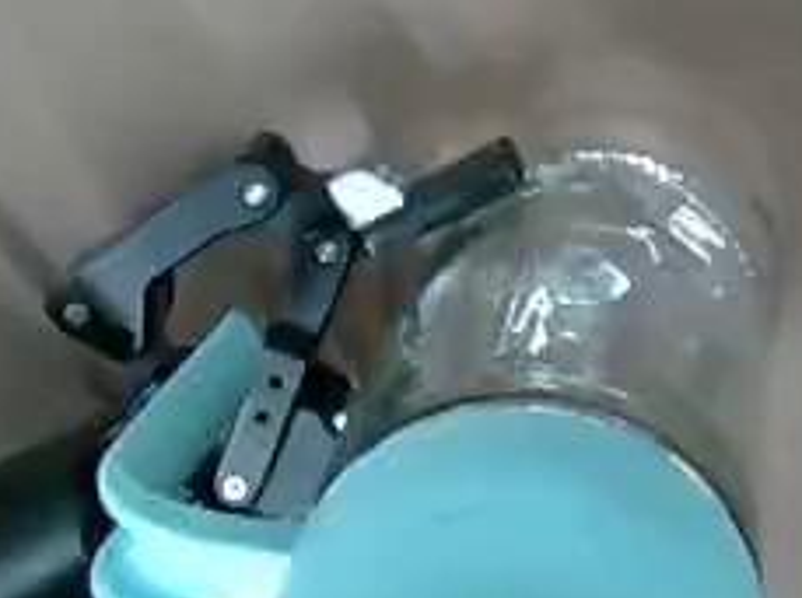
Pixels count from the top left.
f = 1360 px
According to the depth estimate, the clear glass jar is 23.4 cm from the camera.
